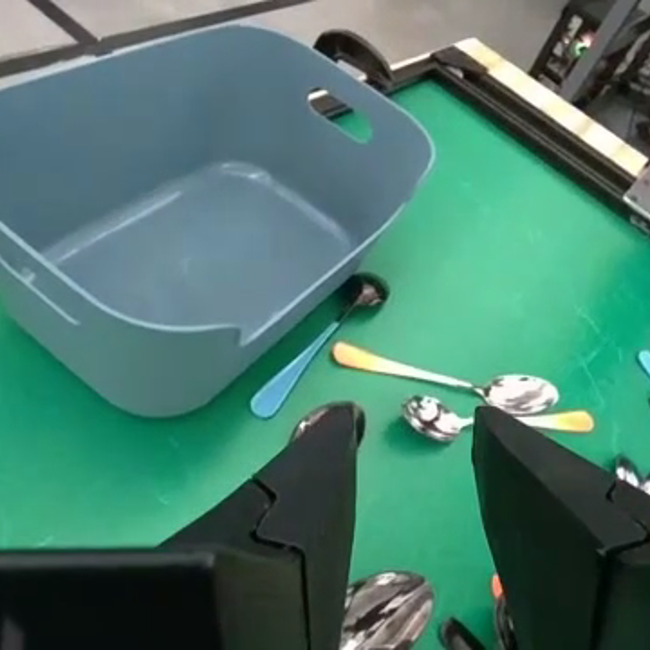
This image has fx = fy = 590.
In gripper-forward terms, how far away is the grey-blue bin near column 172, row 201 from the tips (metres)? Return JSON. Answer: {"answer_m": 0.354}
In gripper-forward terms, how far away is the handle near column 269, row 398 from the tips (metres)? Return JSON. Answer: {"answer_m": 0.239}
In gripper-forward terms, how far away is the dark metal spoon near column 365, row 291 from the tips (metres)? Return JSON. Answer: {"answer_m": 0.339}
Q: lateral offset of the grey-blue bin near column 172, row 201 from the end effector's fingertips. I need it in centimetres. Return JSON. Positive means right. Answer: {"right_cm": -15.6}
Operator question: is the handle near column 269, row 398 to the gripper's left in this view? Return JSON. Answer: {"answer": true}
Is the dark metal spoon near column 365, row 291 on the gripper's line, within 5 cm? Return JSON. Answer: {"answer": false}
